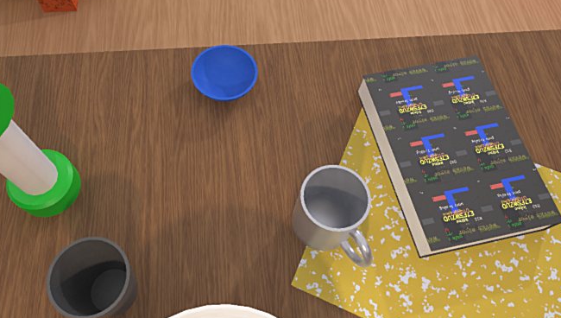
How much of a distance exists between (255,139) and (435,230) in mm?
236

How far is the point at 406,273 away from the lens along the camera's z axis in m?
0.50

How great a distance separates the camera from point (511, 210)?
506mm

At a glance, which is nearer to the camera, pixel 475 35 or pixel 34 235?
pixel 34 235

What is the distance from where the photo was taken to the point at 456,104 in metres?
0.56

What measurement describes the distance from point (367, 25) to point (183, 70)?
1.01 metres

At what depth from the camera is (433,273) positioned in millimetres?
504

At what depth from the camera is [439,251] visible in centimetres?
51.3

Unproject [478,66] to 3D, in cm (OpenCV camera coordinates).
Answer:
(25.5, -12.0, 59.0)

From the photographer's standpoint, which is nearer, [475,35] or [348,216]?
[348,216]

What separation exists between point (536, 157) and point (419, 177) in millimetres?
180

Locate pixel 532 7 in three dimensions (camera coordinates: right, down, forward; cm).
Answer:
(84.1, -50.8, 155.0)

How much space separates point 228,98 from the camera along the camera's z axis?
1.800ft

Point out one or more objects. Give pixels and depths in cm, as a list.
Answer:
- cup [91,280]: 45.9 cm
- bowl [224,73]: 59.4 cm
- mug [333,208]: 52.2 cm
- book [454,156]: 52.9 cm

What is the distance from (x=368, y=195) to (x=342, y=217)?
7.8cm

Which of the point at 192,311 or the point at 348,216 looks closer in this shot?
the point at 192,311

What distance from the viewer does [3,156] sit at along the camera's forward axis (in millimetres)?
385

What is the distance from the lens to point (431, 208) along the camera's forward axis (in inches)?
19.65
